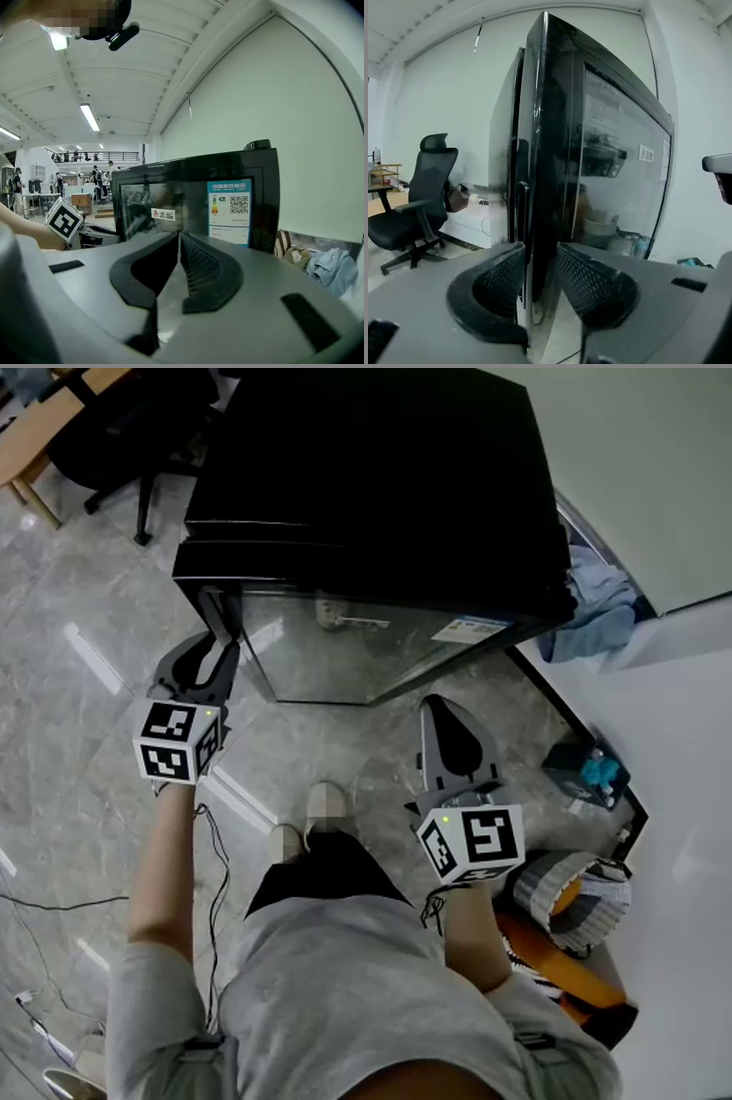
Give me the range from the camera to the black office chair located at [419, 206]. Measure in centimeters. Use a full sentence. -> From the viewpoint of this photo, the black office chair located at [419, 206] is 55.1 cm away.
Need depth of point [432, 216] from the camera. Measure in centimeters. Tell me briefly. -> Measured from the camera, point [432, 216] is 80.5 cm away.
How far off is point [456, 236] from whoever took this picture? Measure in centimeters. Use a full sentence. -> From the viewpoint of this photo, point [456, 236] is 110.2 cm away.
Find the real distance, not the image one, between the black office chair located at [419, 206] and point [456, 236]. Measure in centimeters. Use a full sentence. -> The direct distance between the black office chair located at [419, 206] and point [456, 236] works out to 71.3 cm.
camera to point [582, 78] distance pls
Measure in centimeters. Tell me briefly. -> The camera's distance to point [582, 78] comes out to 9.4 cm.
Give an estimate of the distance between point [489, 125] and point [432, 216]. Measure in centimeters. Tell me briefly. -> Point [489, 125] and point [432, 216] sit about 89.8 cm from each other.
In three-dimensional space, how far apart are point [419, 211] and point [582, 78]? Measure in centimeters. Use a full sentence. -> In the real scene, point [419, 211] and point [582, 78] are separated by 94.2 cm, point to point.
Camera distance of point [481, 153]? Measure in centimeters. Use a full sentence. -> The estimated depth of point [481, 153] from the camera is 110.6 cm.
